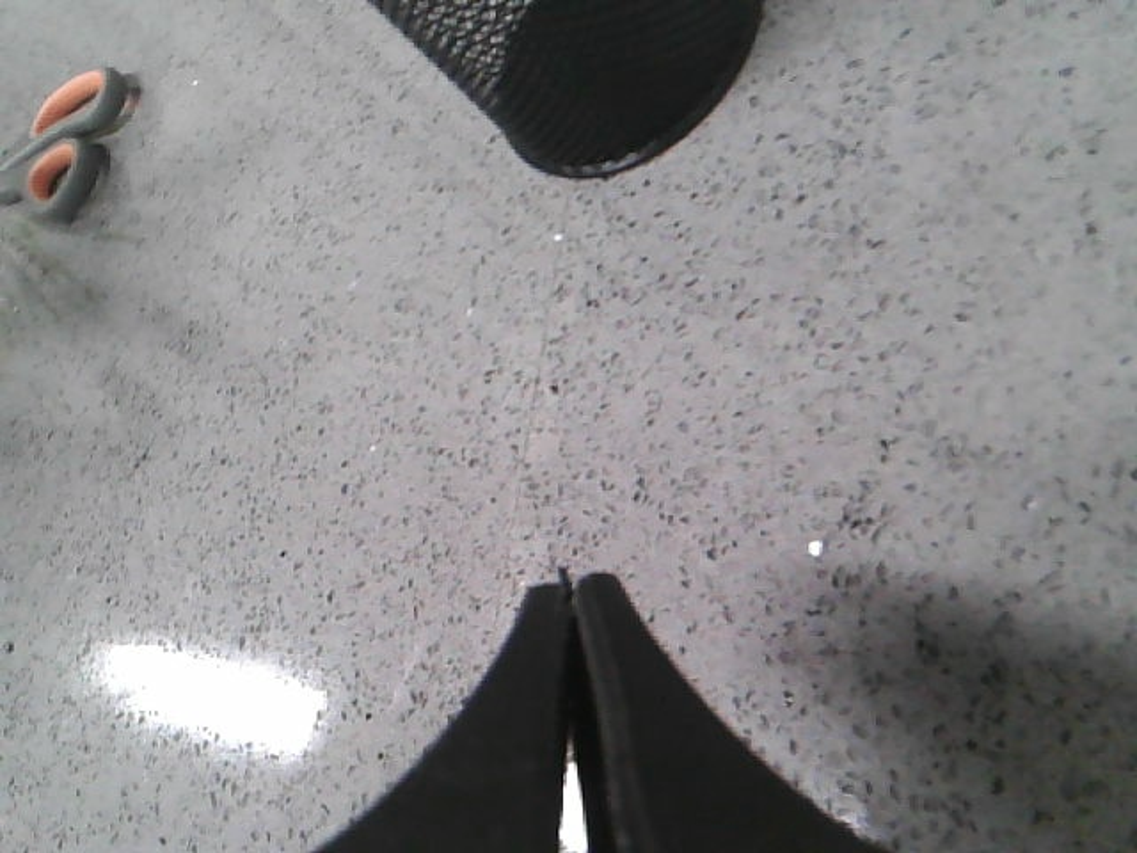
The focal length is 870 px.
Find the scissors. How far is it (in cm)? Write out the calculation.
Pixel: (54, 173)
Endpoints: (30, 207), (105, 67)
Size in the image = sqrt((105 - 30)^2 + (207 - 67)^2) = 159 px
Actual size ≈ 7.7 cm
Distance from the camera = focal length * actual size / size in the image = 870 * 7.7 / 159 = 42.1 cm
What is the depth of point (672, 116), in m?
0.226
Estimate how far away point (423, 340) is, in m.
0.256
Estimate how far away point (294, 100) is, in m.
0.333
